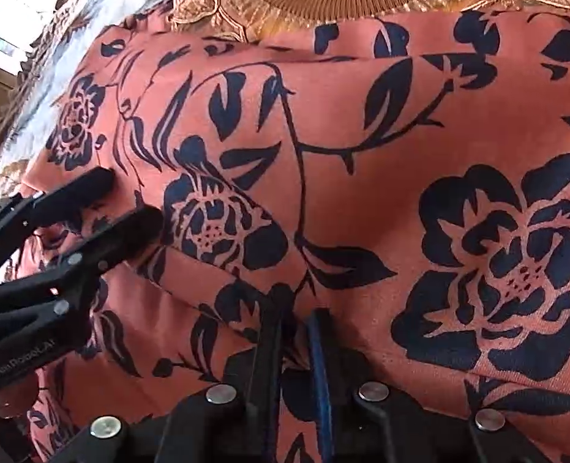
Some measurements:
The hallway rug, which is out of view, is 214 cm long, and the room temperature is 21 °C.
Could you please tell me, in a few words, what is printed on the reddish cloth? Dark flowers and leaves
Which sits in front relative to the camera, the surface at <176, 250> or the garment seen at <495, 156>? garment seen at <495, 156>
Estimate, in the real 3D scene, the distance from the surface at <215, 421> to the garment seen at <495, 156>. I need it in inches. Leave out the unit. 4.3
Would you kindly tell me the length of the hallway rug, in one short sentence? The hallway rug is 214 cm long.
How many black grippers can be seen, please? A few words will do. Two black grippers
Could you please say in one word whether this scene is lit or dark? Lit
